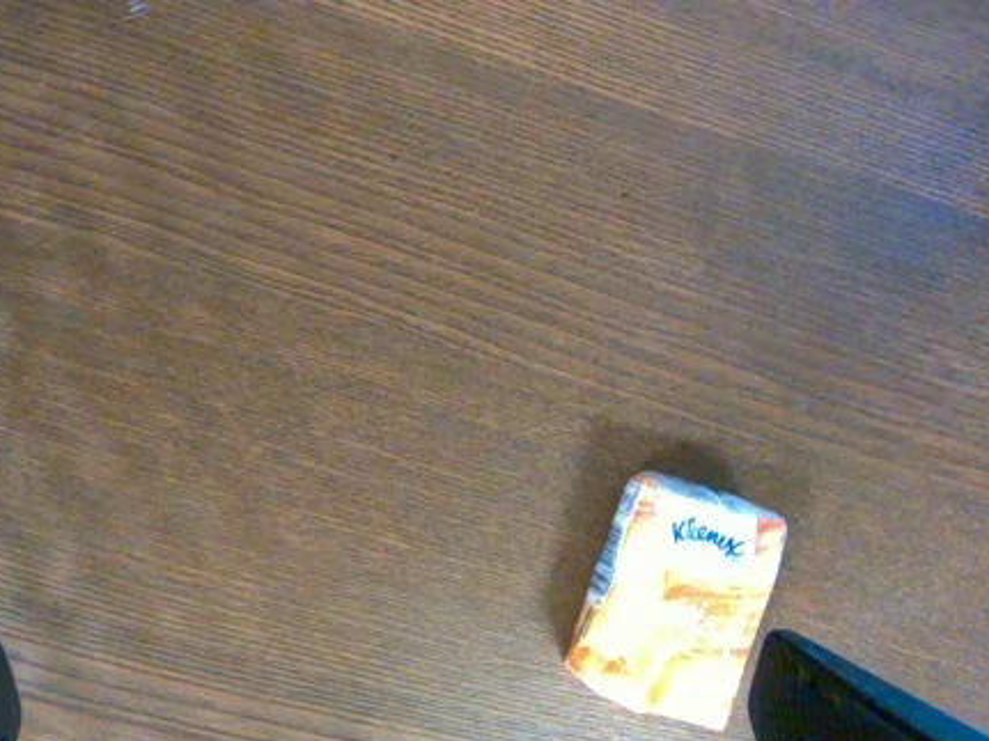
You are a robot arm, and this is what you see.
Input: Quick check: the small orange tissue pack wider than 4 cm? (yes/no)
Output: yes
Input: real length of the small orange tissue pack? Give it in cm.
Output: 7.8 cm
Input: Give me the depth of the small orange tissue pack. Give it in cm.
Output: 24.8 cm
